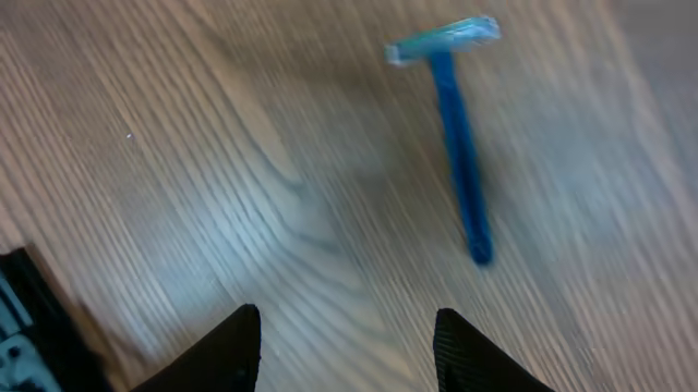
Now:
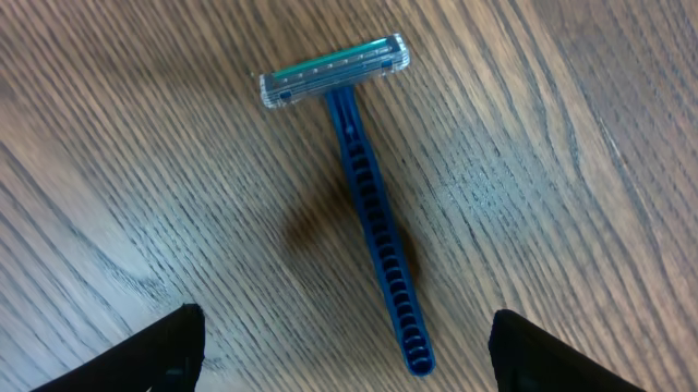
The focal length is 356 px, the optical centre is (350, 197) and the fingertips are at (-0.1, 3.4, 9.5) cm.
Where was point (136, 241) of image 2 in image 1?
[294, 157]
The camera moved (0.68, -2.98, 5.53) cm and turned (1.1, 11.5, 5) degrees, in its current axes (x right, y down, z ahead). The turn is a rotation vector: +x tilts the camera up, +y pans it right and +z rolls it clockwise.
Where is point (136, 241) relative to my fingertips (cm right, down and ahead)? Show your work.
Match in image 1: (294, 157)
Lens distortion: small
Without the rotation = (294, 157) rotated by (-1.1, -11.5, -5) degrees = (214, 170)
Shift in x = 214 - 136 = 78 px
Pixels from centre = 214 - 350 = -136 px
Depth = (focal length * move right - pixels from centre * move ahead) / shift = (356 * 0.68 - (-136) * 5.53) / 78 = (242.08 - (-752.08)) / 78 = 994.16 / 78 = 12.7 cm
Right of the camera = (x - centre x) * depth / focal length = (136 - 350) * 12.7 / 356 = -7.6 cm
Down from the camera = (y - centre y) * depth / focal length = (241 - 197) * 12.7 / 356 = 1.6 cm
Offset = (right, down, depth) - fingertips = (-7.6, 1.6, 12.7) - (-0.1, 3.4, 9.5) = (-7.5, -1.8, 3.2) cm
If I closed now, would that point be between the fingertips? no
